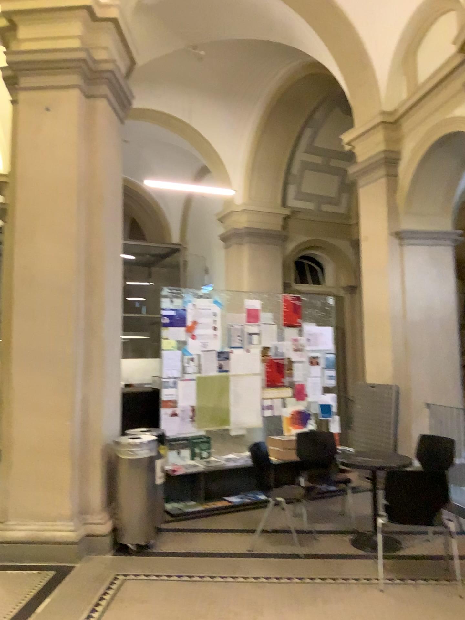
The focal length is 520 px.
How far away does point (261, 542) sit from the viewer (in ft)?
14.3

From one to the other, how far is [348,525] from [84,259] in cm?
333

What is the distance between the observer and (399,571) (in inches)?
151

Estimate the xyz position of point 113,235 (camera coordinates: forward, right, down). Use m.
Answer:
(4.88, -1.13, -0.69)

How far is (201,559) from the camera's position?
407cm

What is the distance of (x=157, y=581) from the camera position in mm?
3686

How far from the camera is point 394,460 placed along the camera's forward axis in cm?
425

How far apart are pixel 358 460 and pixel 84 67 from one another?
415 cm

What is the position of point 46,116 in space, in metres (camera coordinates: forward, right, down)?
(4.52, -1.64, -1.68)

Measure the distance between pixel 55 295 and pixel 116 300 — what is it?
0.68 metres

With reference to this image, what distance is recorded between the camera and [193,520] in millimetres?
4848

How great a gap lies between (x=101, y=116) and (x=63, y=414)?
106 inches

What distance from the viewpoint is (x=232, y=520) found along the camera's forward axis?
4848mm

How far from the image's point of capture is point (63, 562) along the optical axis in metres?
4.01

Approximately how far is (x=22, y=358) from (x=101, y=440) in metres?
1.00

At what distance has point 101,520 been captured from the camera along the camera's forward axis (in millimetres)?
4391

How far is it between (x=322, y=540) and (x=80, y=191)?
3.63 metres

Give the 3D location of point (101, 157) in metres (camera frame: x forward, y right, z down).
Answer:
(4.74, -1.21, -1.39)
